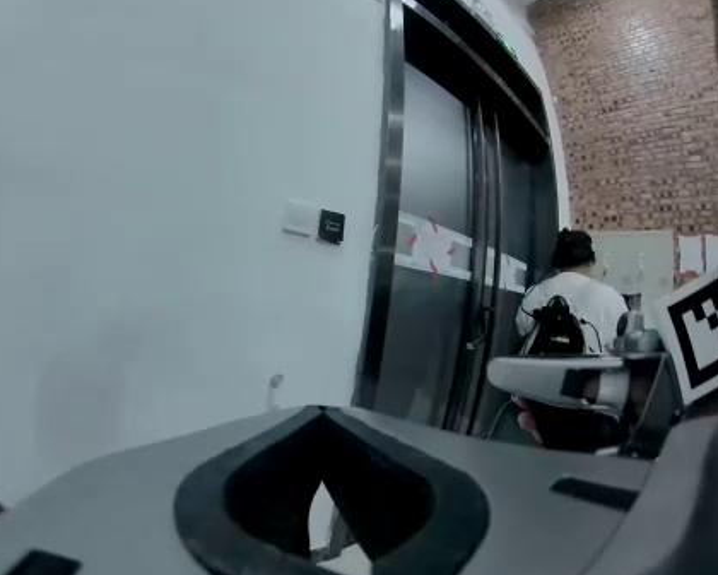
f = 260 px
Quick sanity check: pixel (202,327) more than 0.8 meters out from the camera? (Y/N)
N

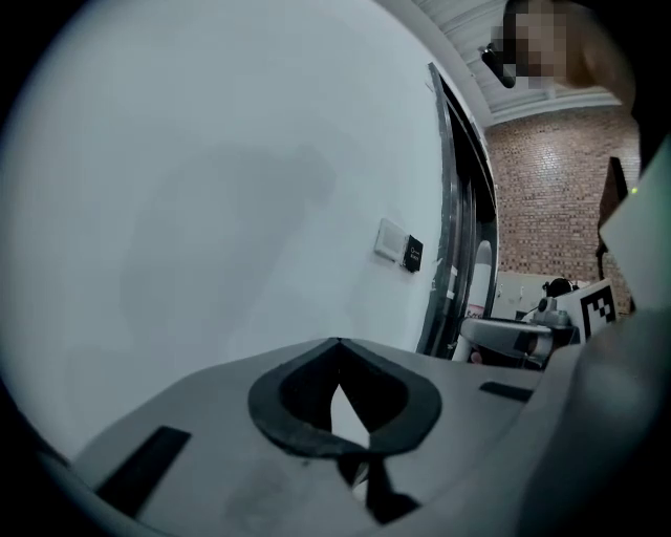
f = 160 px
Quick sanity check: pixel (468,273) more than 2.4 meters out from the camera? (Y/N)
N

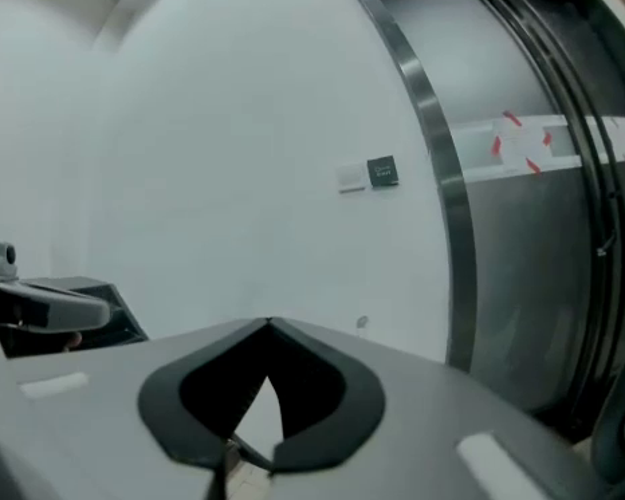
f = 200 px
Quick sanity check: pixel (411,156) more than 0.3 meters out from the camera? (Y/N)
Y

